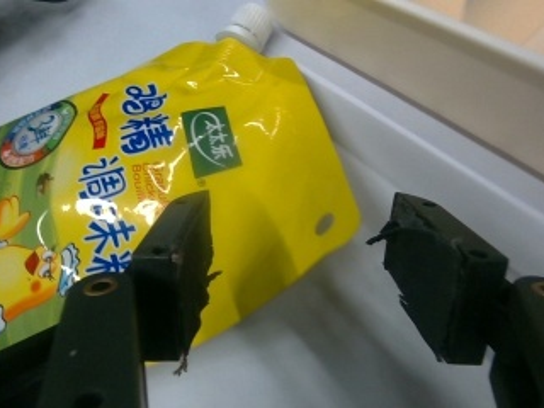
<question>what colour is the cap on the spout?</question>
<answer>white</answer>
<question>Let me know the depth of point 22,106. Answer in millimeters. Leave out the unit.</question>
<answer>223</answer>
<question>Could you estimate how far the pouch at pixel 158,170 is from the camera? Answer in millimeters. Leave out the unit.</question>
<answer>147</answer>
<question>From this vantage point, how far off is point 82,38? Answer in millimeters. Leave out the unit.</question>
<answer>238</answer>
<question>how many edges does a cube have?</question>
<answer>12</answer>
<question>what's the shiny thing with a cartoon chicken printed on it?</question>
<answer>a seasoning pouch</answer>
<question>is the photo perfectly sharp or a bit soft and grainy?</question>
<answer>a bit soft and grainy</answer>
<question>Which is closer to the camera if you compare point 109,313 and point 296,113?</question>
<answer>point 109,313</answer>
